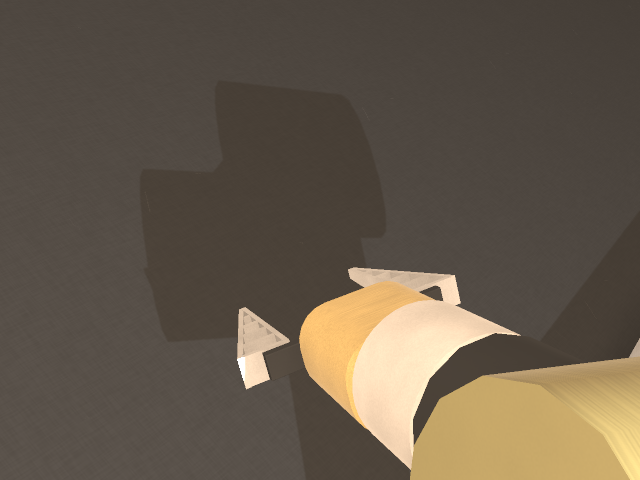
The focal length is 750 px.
Which one is farther, camera-wise: the spot at pixel x=425, y=452 or the spot at pixel x=377, y=392?
The spot at pixel x=377, y=392.
Measure the straight-line distance from the spot at pixel x=377, y=392 to the spot at pixel x=517, y=418. No need to be exact. Write numbers in words.
Eleven centimetres.
How far would I have to move to get from the spot at pixel x=62, y=169 to the spot at pixel x=462, y=409 in a straight line? No need to be exact. Write numbers in words.
Fifty-two centimetres.
How far is the spot at pixel x=517, y=418 from where the picture was taken? No need to be exact. Write numbers in words.
Eighteen centimetres.
